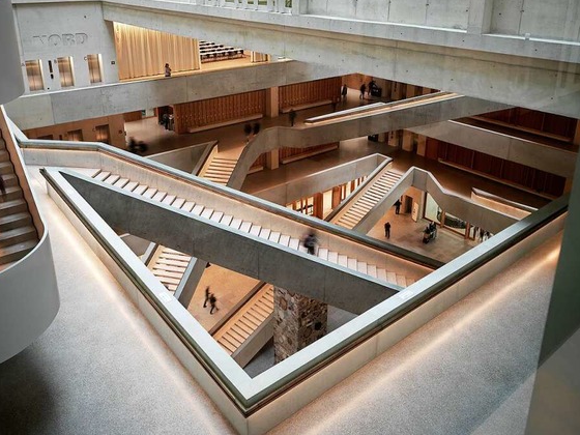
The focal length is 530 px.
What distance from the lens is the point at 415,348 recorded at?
6.16m

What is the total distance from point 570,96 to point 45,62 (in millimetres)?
17644

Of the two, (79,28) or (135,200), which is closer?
(135,200)

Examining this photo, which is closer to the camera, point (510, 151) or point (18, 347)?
point (18, 347)

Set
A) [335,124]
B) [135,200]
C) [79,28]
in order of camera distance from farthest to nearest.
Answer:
[335,124]
[79,28]
[135,200]

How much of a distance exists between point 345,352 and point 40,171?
8487 mm

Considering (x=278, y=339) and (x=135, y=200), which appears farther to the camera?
(x=278, y=339)

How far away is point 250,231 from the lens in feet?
42.3

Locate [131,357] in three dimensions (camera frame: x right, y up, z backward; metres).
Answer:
(-1.85, -1.63, -6.15)

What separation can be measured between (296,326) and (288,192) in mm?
9480

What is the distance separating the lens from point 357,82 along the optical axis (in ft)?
88.7

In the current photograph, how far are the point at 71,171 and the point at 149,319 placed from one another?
21.1 ft

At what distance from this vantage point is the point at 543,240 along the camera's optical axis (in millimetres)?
8280

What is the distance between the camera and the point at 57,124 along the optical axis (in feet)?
61.7

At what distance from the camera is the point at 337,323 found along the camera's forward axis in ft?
54.6

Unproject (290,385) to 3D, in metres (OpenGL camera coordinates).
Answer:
(0.00, -1.62, -5.14)

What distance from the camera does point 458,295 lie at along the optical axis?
7.03 metres

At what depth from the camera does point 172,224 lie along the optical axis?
11.8 meters

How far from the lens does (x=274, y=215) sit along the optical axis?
12808 mm

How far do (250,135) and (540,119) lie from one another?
11438 mm

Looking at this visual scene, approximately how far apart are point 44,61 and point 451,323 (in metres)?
16.3

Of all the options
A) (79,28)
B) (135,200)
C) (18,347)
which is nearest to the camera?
(18,347)

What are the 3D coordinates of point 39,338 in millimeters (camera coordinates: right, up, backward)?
(-3114, -1502, -6538)
